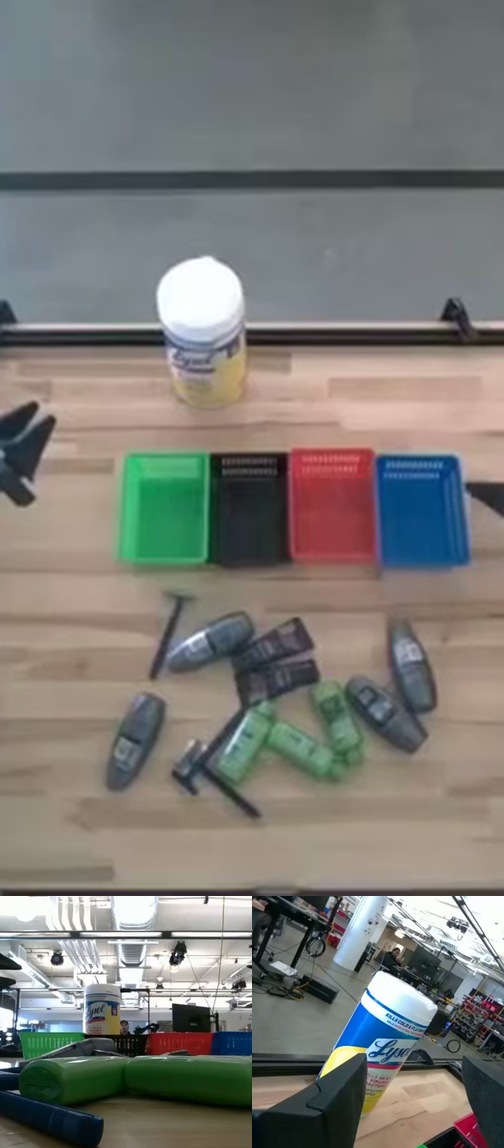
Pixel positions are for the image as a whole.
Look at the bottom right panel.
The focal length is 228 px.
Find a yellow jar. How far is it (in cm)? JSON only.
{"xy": [386, 1046], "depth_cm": 29.5}
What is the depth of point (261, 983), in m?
2.273
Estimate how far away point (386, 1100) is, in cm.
38.6
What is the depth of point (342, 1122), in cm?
7.1
